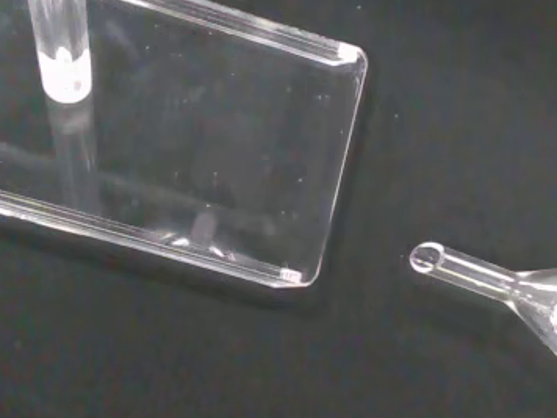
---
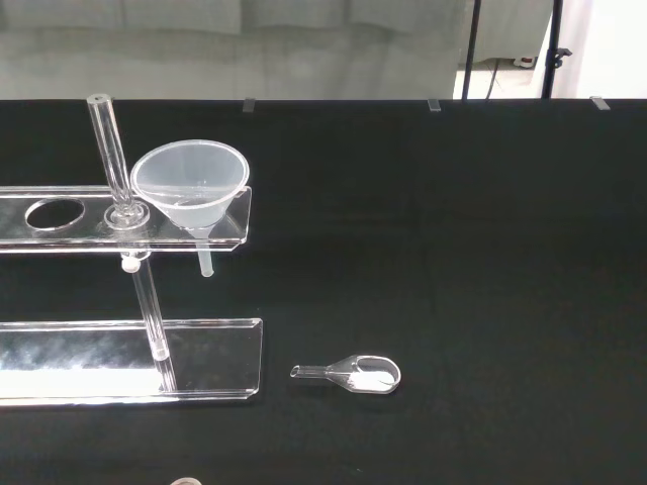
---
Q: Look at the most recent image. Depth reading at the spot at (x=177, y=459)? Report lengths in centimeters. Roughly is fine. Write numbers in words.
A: Fifty-four centimetres
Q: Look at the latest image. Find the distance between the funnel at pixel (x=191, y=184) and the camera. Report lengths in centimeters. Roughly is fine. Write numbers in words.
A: Fifty-one centimetres
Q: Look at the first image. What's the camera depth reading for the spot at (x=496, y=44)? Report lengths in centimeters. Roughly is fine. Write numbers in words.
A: Thirty-seven centimetres
